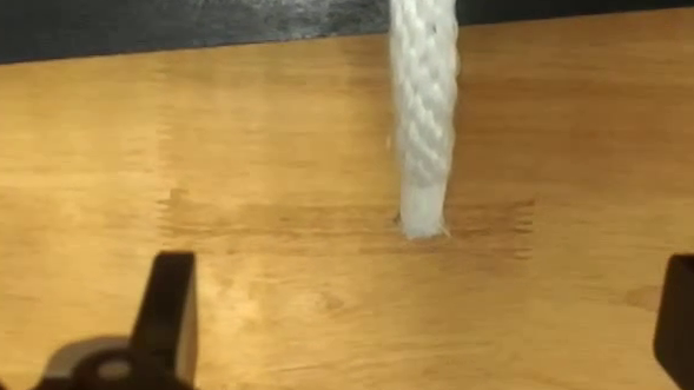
camera distance: the surface at 408,318 less than the surface at 35,13? Return a boolean.
Answer:
False
Tell me how far it is between the surface at 408,318 and the surface at 456,169. Answer in millimeters.
Answer:
59 mm
Estimate depth: the surface at 119,260. Answer in millimeters.
Answer:
326 mm
From where this photo was taken, how far away is the surface at 390,166 in millimeters?
Answer:
310 mm
For this image, is the surface at 515,86 less than 680 mm away from the camera? Return a boolean.
Answer:
True
